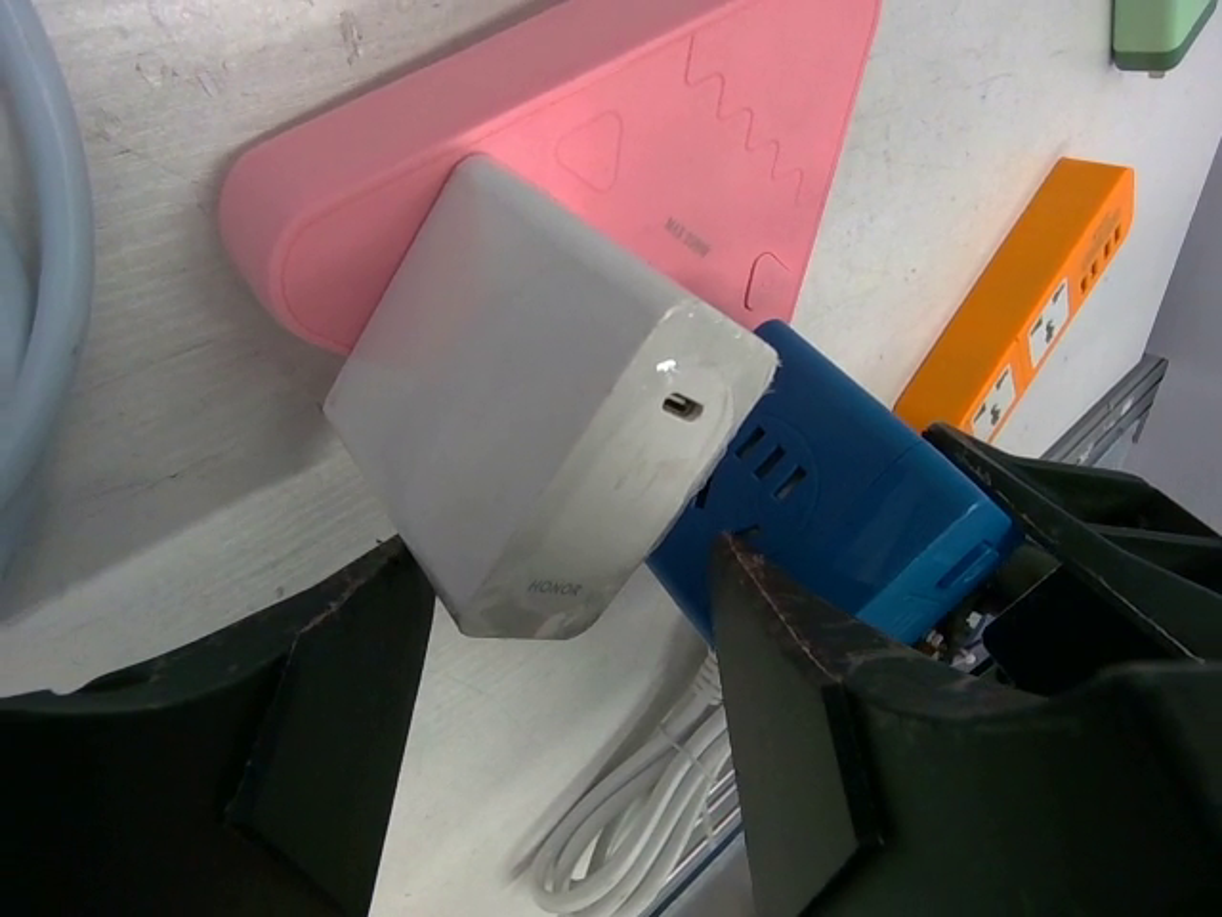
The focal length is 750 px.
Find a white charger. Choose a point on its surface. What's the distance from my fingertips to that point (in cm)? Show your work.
Where the fingertips would meet: at (569, 550), depth ~ 14.9 cm
White charger: at (537, 400), depth ~ 10.7 cm
Forward = object depth - fingertip depth = 10.7 - 14.9 = -4.2 cm
Right of the fingertips ~ -0.3 cm
Down from the fingertips ~ -2.6 cm
Distance = sqrt(forward**2 + right**2 + down**2) = sqrt((-4.2)**2 + (-0.3)**2 + (-2.6)**2) = 4.9 cm
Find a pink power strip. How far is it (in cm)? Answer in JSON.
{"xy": [684, 123], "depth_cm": 14.0}
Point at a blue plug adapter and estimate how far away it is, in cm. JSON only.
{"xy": [825, 482], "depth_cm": 14.3}
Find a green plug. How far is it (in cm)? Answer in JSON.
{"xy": [1156, 33], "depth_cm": 32.7}
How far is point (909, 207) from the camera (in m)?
0.288
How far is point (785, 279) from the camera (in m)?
0.185
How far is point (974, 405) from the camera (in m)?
0.334
